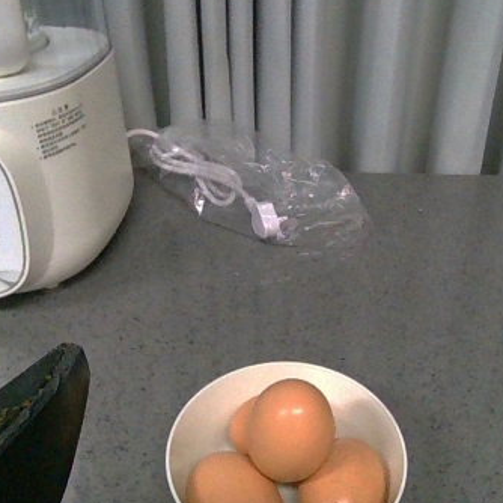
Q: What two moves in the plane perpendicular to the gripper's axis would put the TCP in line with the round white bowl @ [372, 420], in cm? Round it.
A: The gripper should go 4 centimeters right and 18 centimeters down.
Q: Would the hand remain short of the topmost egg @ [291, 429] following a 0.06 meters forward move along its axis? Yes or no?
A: yes
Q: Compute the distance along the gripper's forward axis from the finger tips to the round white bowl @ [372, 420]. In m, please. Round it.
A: Looks like 0.15 meters.
